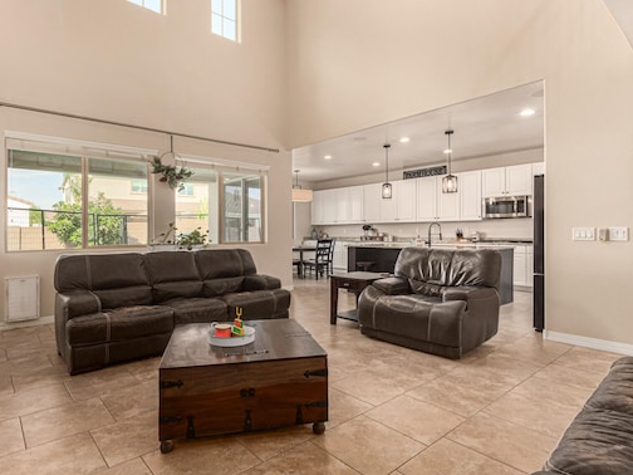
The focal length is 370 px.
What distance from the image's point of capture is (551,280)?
4.06 m

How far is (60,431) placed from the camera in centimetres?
200

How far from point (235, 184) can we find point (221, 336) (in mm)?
4528

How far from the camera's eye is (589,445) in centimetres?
129

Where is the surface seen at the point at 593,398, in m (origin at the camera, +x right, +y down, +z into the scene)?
(1.17, 0.69, 1.71)

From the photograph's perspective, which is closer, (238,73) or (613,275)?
(613,275)

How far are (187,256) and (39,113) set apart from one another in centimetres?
254

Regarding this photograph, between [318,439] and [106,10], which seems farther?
[106,10]

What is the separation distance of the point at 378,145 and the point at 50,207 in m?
5.22

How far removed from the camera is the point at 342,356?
11.1 ft

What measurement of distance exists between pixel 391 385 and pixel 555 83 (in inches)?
134

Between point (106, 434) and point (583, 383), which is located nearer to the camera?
point (106, 434)

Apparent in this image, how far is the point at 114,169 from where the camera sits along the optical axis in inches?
195

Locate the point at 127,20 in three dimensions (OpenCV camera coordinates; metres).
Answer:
(-2.62, -2.99, 4.91)

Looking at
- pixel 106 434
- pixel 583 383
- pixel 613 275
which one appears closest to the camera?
pixel 106 434

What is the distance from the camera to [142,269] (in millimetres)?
3817

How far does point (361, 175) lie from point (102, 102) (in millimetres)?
6891

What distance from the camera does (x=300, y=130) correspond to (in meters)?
6.66

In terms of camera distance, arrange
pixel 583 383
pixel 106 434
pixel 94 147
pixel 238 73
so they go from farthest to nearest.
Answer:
pixel 238 73 → pixel 94 147 → pixel 583 383 → pixel 106 434

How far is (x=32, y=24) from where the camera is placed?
163 inches

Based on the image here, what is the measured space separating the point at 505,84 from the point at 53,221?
559cm

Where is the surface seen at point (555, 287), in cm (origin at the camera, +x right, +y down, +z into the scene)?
(241, 50, 404)

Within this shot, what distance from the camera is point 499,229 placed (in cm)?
794
